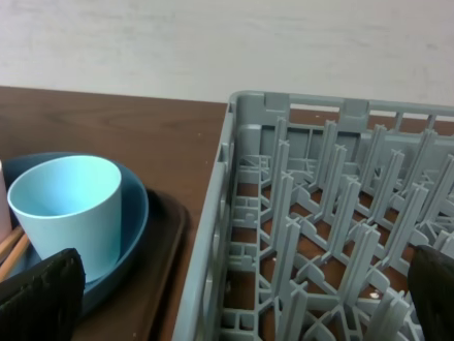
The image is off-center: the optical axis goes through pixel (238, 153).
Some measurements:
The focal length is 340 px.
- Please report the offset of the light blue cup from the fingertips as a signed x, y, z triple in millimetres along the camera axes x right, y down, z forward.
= -146, 1, 184
